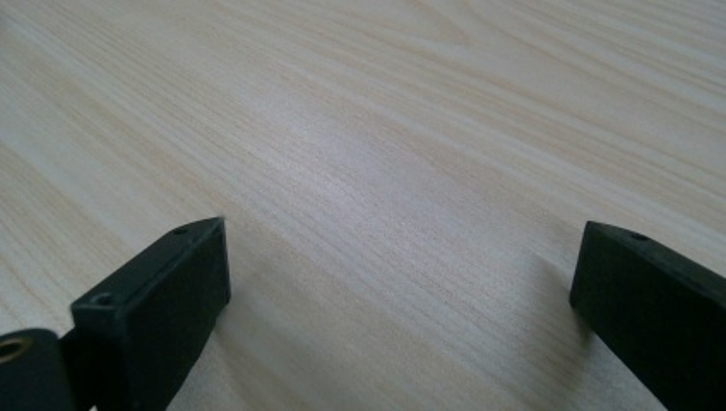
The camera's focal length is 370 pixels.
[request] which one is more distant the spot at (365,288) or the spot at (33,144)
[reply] The spot at (33,144) is further away.
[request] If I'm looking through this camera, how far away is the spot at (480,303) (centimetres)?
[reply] Estimated at 9.8 cm.
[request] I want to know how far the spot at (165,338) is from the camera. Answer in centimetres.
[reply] 6.0 cm, roughly.
